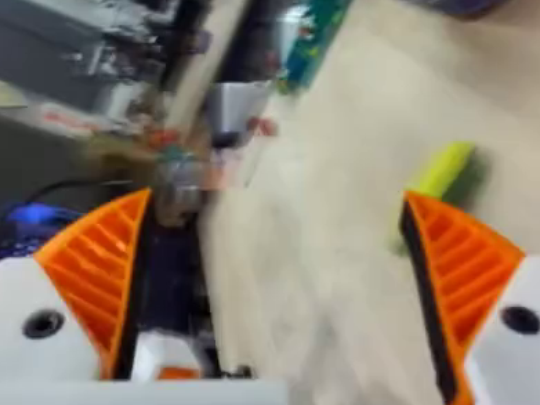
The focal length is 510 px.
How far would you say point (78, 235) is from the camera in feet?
0.494

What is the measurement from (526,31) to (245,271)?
0.474 metres

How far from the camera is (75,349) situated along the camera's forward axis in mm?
109

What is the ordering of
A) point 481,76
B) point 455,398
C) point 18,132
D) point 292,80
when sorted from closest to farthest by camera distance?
point 455,398, point 481,76, point 292,80, point 18,132

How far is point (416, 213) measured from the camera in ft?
0.519

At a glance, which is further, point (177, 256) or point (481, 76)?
point (177, 256)

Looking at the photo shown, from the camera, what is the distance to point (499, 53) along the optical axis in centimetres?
36.5

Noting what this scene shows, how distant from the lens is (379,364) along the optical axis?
15.43 inches

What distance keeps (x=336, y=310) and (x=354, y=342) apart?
4.4cm

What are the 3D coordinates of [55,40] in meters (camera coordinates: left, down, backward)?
(1.600, -1.210, -3.746)

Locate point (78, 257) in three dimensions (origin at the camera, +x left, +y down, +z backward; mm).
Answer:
(53, 15, -141)

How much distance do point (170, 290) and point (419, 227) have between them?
0.957 m

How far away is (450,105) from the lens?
398mm

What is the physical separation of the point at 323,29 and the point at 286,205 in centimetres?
24.1

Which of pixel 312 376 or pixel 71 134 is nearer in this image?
pixel 312 376

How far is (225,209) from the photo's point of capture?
88.6cm

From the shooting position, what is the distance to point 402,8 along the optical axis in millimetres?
509

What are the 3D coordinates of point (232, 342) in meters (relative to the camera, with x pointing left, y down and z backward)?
(0.049, 0.185, -0.675)

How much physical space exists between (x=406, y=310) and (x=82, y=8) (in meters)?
4.131

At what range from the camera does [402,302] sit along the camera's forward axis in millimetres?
386

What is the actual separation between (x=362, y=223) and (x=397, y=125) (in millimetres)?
96

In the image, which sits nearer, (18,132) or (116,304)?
(116,304)

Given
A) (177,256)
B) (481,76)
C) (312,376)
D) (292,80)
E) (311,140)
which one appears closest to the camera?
(481,76)
